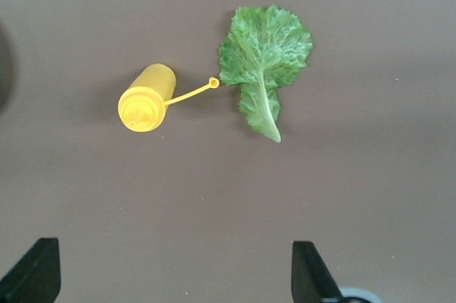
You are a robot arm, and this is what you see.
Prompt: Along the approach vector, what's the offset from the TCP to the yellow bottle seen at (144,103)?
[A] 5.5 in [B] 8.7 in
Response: [B] 8.7 in

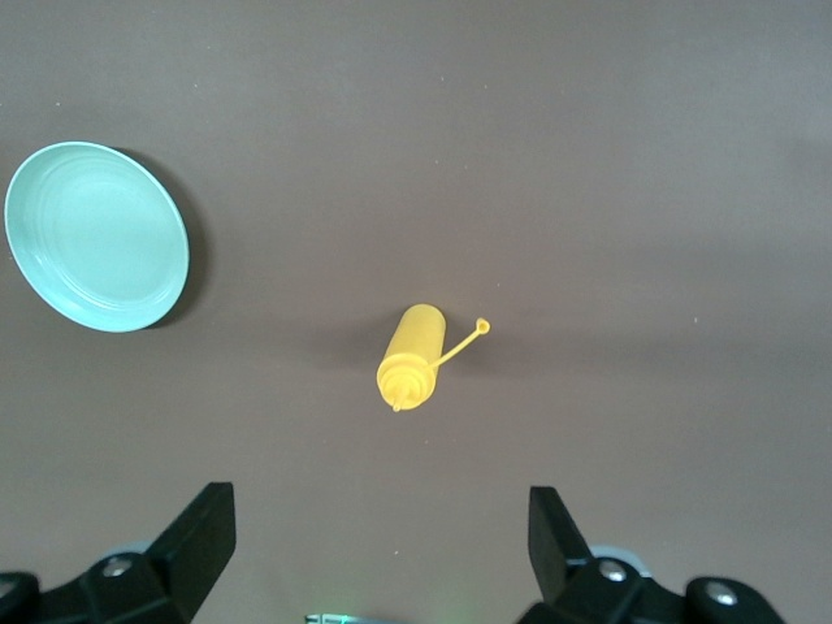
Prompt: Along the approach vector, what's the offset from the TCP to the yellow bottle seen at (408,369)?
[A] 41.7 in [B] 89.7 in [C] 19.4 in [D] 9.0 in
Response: [D] 9.0 in

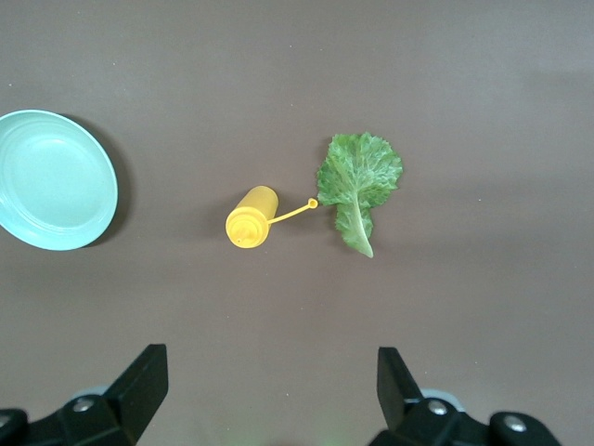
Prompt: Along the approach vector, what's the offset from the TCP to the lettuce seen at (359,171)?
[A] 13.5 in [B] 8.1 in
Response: [A] 13.5 in

